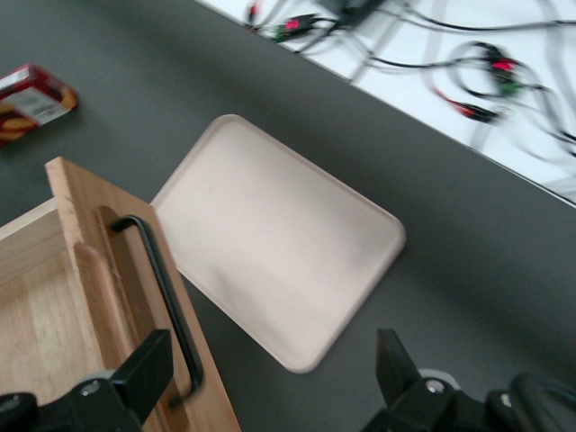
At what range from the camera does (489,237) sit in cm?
48.8

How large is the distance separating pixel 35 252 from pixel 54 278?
32mm

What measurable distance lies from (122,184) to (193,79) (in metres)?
0.239

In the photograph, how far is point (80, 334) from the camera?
32.2 cm

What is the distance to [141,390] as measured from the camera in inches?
4.44

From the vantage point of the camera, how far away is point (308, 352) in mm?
505

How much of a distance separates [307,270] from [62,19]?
0.802 metres

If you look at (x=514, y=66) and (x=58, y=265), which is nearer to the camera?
(x=58, y=265)

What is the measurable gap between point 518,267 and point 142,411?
50.6cm

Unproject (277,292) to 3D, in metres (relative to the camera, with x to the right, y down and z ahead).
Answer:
(-0.022, 0.117, 0.536)

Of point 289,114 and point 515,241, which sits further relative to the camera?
point 289,114

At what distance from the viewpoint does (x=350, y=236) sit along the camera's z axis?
53.1cm

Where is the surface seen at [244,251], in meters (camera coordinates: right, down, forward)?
(-0.077, 0.057, 0.563)

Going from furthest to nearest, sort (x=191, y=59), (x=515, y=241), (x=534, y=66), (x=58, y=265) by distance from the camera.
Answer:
(x=191, y=59) > (x=534, y=66) > (x=515, y=241) > (x=58, y=265)

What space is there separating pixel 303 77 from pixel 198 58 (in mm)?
221

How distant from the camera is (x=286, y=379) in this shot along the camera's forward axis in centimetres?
50.3

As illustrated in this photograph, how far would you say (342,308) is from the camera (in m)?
0.509

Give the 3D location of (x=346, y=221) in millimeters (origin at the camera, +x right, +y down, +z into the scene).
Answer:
(83, 8, 537)

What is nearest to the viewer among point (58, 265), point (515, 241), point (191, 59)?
point (58, 265)

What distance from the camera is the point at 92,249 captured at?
228mm

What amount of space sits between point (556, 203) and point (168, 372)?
54.7cm

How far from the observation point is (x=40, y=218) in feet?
1.040
